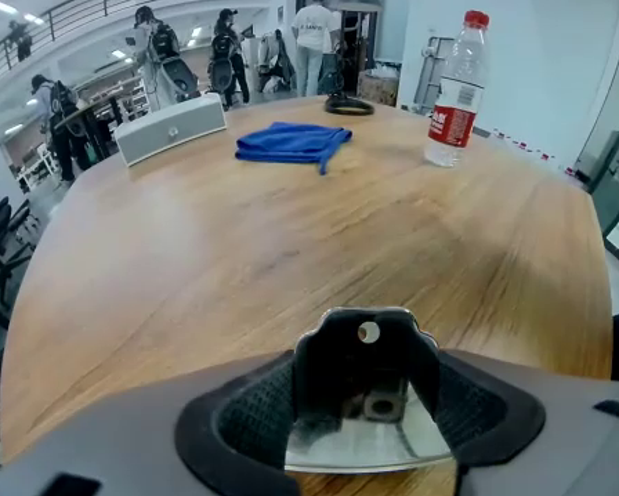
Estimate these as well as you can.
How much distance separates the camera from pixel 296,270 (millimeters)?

Around 163 mm.

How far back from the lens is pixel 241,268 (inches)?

7 in.

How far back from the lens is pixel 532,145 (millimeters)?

1196 mm, roughly.

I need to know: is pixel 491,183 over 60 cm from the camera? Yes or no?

No

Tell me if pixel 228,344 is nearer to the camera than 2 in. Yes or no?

No

